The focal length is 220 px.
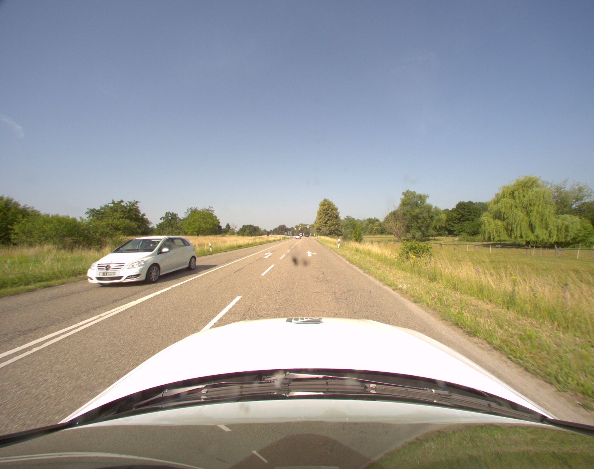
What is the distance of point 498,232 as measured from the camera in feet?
143

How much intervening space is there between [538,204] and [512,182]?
614 centimetres

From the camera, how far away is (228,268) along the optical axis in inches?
411

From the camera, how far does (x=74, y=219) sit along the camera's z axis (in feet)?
73.8

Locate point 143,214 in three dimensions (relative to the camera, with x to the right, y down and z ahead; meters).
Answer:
(-35.77, -4.17, 50.51)

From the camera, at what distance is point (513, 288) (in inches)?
189

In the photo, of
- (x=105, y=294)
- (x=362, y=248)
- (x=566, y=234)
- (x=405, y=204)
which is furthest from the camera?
(x=405, y=204)

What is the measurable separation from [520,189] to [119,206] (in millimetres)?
77973

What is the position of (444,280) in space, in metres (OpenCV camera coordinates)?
(4.67, 1.52, 7.22)

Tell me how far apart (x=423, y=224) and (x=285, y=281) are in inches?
2933

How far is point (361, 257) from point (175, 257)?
9851 mm

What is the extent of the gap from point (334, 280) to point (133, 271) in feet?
22.8

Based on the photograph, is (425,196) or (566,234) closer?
(566,234)

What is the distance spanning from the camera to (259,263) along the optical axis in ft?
40.5

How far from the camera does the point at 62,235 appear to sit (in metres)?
21.4

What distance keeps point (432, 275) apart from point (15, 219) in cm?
3646

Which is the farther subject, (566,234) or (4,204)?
(566,234)

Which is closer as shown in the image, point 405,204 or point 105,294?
point 105,294

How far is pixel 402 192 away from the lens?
76.5 metres

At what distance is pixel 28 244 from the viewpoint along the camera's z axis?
69.4 feet

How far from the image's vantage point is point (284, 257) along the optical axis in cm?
1482

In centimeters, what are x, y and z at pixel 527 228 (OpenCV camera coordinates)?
(4136, -77, 4065)

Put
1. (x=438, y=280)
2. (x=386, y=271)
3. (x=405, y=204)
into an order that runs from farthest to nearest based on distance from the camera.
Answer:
(x=405, y=204) → (x=386, y=271) → (x=438, y=280)
